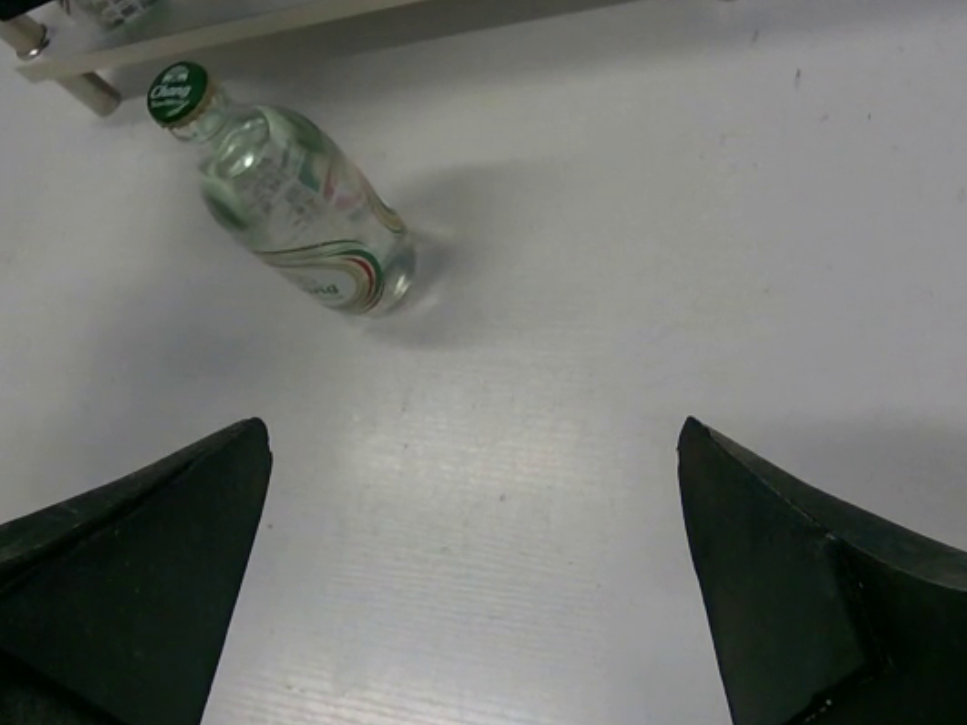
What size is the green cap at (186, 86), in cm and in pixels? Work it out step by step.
Real size: about 2.6 cm
Edge pixels: (155, 118), (204, 69)
Size in the image = sqrt((204 - 155)^2 + (118 - 69)^2) = 69 px
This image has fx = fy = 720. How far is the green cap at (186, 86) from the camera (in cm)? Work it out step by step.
Distance from the camera = focal length * real size / size in the image = 720 * 2.6 / 69 = 27.1 cm
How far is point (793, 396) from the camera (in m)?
0.324
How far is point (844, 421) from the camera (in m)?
0.313
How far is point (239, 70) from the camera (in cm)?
51.4
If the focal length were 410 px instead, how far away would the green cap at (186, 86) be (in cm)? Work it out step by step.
Distance from the camera = focal length * real size / size in the image = 410 * 2.6 / 69 = 15.4 cm
